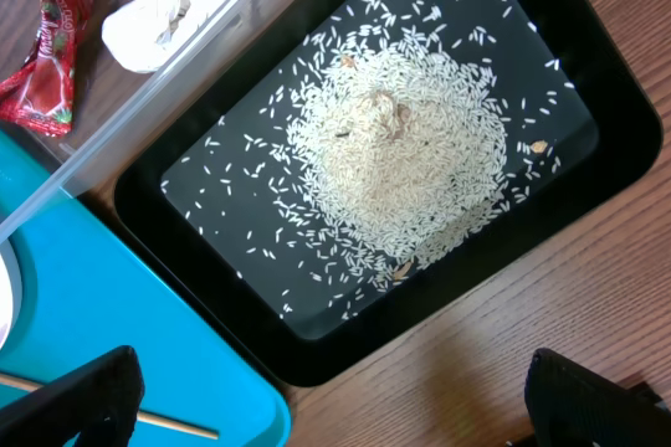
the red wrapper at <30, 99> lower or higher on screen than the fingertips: higher
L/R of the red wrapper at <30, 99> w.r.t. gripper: left
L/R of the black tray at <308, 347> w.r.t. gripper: left
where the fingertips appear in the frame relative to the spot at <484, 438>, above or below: above
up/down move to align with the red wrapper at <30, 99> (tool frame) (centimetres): 4 up
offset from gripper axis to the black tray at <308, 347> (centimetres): 2 left / 14 down
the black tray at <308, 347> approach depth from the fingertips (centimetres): 17
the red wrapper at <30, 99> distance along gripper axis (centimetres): 19
